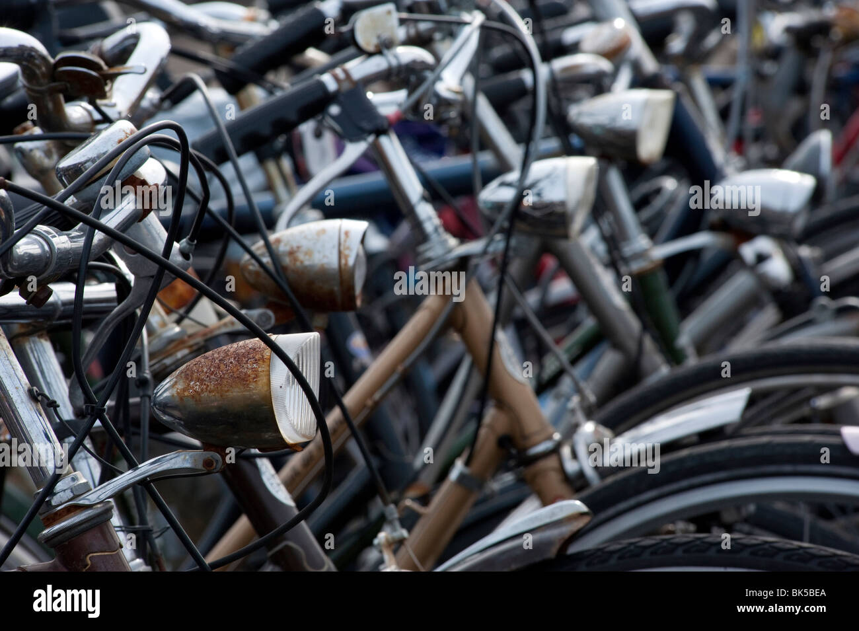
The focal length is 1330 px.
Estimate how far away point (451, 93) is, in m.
1.087
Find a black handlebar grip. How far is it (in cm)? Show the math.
Location: (266, 121)
Opposite edges: (201, 152), (335, 92)
Apparent size = sqrt((335 - 201)^2 + (152 - 92)^2) = 147 px
True size ≈ 11.7 cm
Depth = focal length * true size / apparent size = 1330 * 11.7 / 147 = 105.9 cm
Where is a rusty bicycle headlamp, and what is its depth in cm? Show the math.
Location: (243, 394)
Opposite edges: (154, 409), (318, 382)
Apparent size = sqrt((318 - 154)^2 + (409 - 382)^2) = 166 px
True size ≈ 9.8 cm
Depth = focal length * true size / apparent size = 1330 * 9.8 / 166 = 78.5 cm
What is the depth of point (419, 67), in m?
1.070
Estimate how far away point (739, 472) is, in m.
1.005
